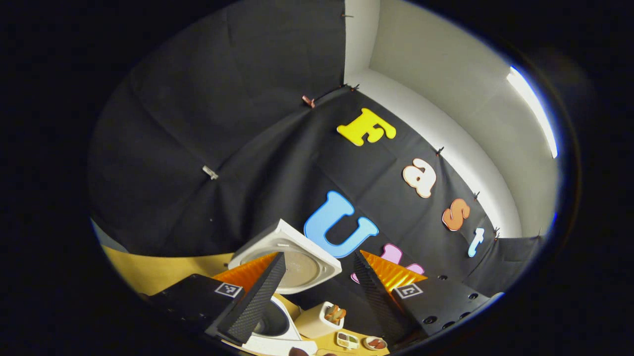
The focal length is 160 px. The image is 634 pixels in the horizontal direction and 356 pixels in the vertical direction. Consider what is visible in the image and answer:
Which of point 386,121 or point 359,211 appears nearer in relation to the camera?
point 359,211

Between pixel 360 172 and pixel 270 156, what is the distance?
0.501m

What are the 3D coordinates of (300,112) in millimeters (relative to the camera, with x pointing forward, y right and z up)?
(920, -108, 486)

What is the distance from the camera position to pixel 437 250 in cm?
67.3

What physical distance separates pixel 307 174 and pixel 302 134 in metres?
0.276

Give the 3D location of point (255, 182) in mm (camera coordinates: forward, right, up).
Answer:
(776, -324, -14)

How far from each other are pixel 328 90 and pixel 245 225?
1.111m

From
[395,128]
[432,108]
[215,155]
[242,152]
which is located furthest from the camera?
[432,108]

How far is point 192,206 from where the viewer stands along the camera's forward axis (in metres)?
0.665

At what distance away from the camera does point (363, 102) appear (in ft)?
3.337

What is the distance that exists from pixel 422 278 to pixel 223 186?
35.05 inches

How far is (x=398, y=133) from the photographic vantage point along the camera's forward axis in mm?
944

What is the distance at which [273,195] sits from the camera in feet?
2.482

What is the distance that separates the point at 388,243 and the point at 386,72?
72.47 inches

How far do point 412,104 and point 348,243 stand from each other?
1.429 meters

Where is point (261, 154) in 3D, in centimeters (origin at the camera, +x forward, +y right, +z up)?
(82.9, -31.1, 16.3)

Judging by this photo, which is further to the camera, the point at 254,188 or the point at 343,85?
the point at 343,85

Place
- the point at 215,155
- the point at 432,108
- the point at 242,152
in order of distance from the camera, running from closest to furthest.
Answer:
the point at 215,155
the point at 242,152
the point at 432,108

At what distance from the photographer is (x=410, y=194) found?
802mm

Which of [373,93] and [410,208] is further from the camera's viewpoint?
[373,93]

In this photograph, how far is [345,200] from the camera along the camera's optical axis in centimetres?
77.2

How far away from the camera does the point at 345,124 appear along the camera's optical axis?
933 millimetres

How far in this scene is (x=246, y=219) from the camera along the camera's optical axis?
71.1cm
